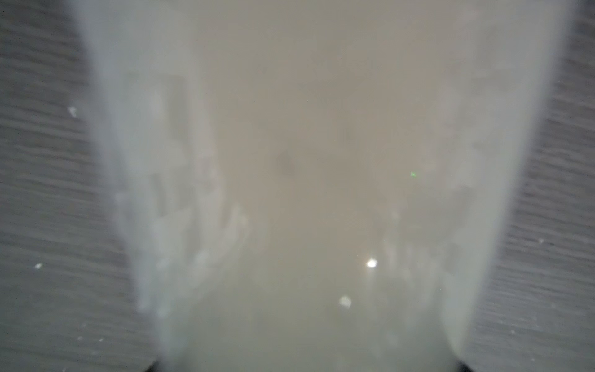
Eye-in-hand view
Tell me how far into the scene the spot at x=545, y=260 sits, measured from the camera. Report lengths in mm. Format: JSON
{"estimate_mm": 90}
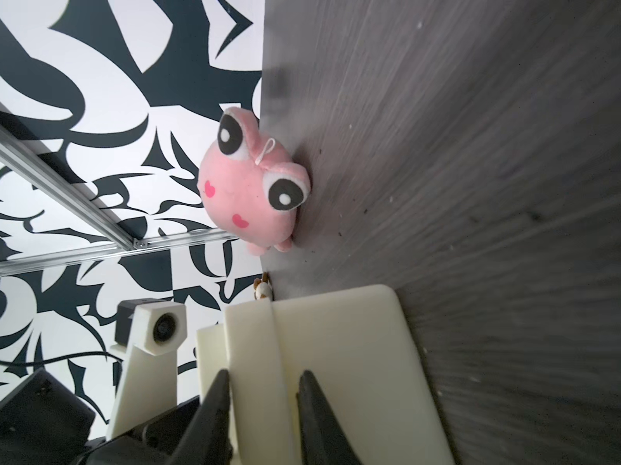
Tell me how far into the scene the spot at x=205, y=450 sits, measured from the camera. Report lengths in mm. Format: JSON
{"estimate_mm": 57}
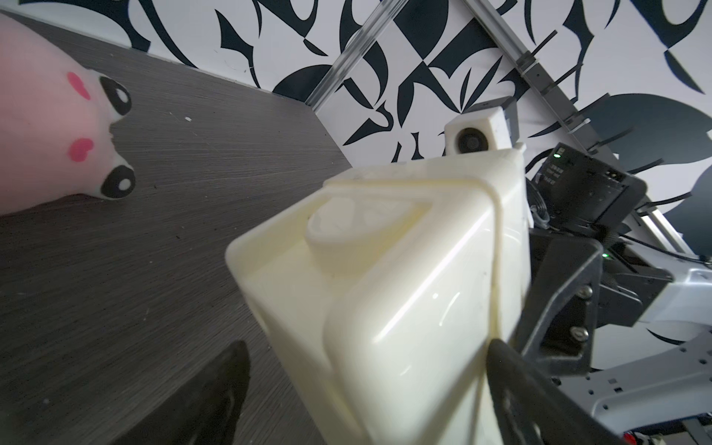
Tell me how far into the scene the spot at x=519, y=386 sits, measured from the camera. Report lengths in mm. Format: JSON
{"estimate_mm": 75}
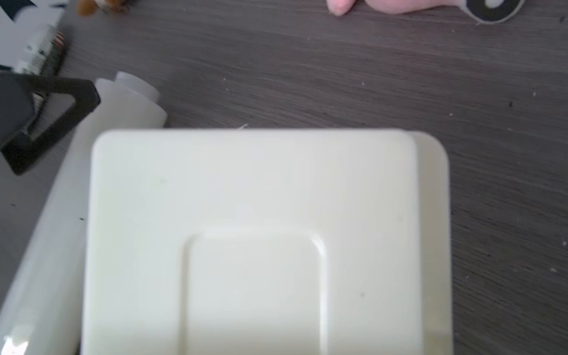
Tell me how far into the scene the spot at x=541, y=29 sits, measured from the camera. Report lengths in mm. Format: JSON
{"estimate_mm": 186}
